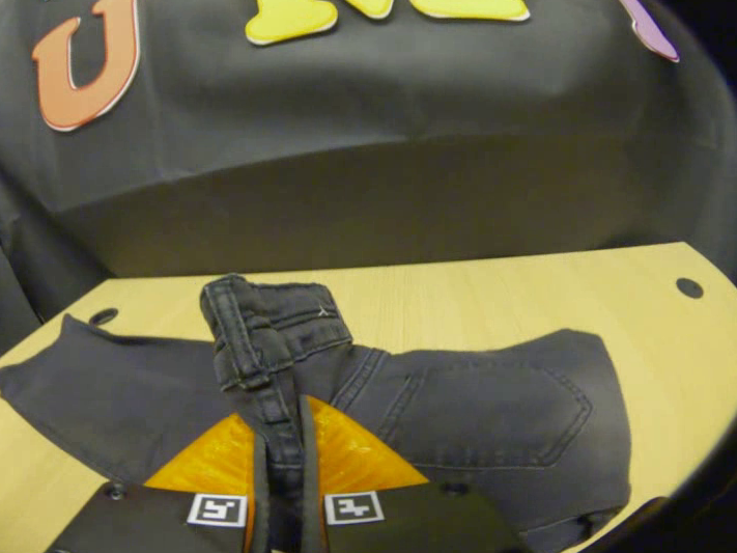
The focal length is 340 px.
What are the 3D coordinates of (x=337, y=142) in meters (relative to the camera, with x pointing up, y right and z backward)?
(0.173, -0.029, -0.354)

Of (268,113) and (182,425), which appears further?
(268,113)

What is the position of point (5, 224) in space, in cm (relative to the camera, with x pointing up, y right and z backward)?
(13.1, -78.4, -39.4)

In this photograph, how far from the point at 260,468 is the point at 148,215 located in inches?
18.87

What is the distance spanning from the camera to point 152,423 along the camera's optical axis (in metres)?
0.201

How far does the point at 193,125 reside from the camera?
34.5cm

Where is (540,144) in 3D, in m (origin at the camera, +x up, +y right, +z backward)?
(0.179, 0.231, -0.354)

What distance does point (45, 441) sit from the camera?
0.157m

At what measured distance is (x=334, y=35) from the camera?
29.1 cm

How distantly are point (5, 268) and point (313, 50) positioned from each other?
2.732 feet

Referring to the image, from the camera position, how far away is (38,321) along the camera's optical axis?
47.1cm

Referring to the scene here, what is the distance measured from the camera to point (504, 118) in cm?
33.8

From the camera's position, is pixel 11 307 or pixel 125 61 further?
pixel 11 307

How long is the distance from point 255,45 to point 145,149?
9.02 inches

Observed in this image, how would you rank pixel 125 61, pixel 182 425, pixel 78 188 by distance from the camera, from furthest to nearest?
1. pixel 78 188
2. pixel 125 61
3. pixel 182 425

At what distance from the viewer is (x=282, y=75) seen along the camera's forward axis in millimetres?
316

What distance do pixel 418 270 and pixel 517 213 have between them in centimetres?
16.6

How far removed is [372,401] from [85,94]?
619mm

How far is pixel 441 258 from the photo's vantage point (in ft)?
1.516

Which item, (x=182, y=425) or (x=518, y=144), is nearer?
(x=182, y=425)

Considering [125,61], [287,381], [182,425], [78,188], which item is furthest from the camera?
[78,188]

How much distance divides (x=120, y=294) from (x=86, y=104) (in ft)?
1.261

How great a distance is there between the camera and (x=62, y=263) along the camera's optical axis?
488mm
